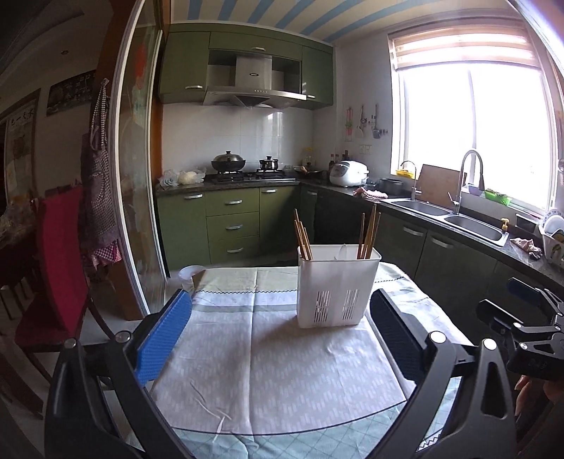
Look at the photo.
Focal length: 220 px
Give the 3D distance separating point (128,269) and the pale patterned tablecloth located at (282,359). 0.783 meters
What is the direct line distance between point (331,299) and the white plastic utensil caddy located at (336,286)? 0.029 meters
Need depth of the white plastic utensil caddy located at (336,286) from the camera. 0.362 meters
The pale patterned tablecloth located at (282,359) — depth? 0.326 meters
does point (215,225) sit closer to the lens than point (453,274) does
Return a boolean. false
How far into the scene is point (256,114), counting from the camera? 2.129 meters
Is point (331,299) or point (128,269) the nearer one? point (331,299)
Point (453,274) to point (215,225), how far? 1.721 meters
